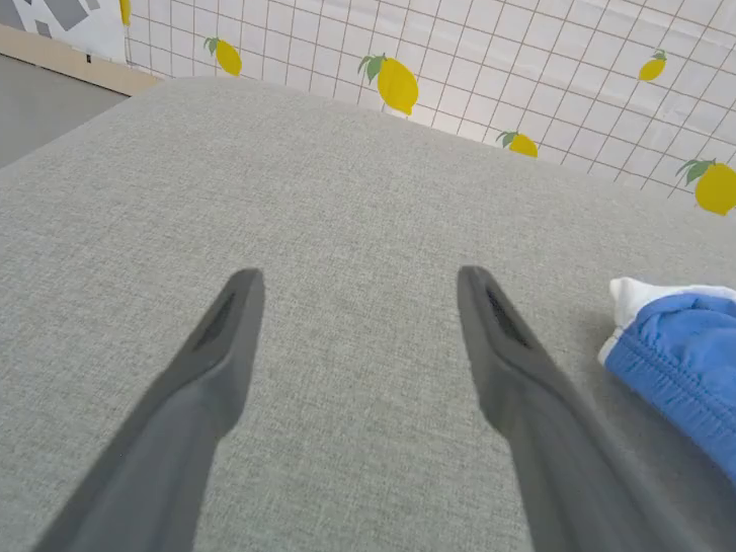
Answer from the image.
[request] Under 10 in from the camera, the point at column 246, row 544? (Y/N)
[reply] Y
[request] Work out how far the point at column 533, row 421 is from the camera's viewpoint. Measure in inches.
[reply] about 3.0 in
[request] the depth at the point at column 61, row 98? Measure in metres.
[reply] about 0.991 m
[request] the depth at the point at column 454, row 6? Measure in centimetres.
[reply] about 78.0 cm
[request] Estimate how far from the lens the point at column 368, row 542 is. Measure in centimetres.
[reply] about 16.2 cm
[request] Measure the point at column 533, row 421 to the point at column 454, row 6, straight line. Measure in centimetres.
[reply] about 84.7 cm
